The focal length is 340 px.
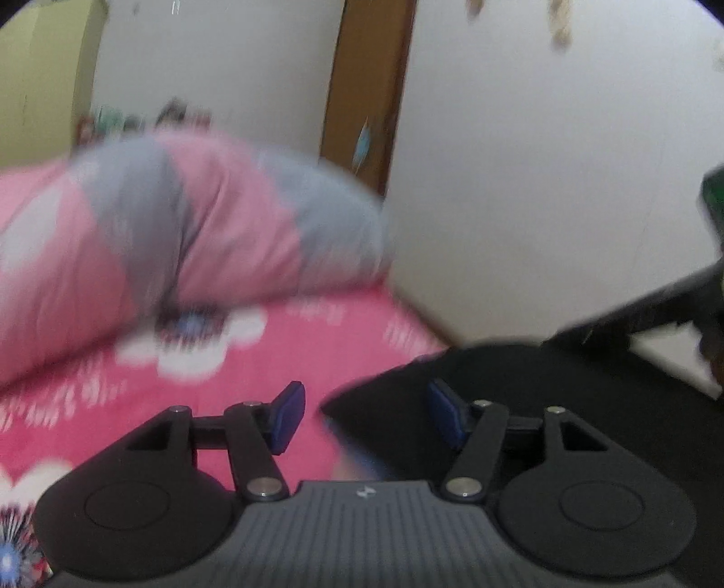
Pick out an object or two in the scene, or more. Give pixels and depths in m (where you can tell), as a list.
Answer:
- brown door (362,81): 1.582 m
- white wall (543,180): 0.949 m
- yellow-green wardrobe (40,76)

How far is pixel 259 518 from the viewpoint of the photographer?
0.050 meters

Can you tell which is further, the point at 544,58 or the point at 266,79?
the point at 266,79

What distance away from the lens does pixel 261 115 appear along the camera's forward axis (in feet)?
5.920

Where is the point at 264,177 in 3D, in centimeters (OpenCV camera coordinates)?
(-16.1, -21.1, 48.9)

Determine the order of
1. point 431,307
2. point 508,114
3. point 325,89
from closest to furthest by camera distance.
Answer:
1. point 508,114
2. point 431,307
3. point 325,89

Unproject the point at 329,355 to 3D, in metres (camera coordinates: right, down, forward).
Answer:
(-0.047, 0.056, 0.430)

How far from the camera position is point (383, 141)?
1.526m

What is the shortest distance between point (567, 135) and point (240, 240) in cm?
100.3

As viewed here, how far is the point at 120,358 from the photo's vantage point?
13.23 inches

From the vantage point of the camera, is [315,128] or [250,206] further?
[315,128]

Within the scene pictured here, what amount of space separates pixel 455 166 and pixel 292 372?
116.9cm

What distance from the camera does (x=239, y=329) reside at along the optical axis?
0.443 meters

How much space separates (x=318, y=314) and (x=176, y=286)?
21.9cm

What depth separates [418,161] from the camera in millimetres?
1418

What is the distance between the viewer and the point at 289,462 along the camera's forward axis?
0.279 m

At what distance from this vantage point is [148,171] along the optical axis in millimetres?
333

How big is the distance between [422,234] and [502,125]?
61.0 centimetres
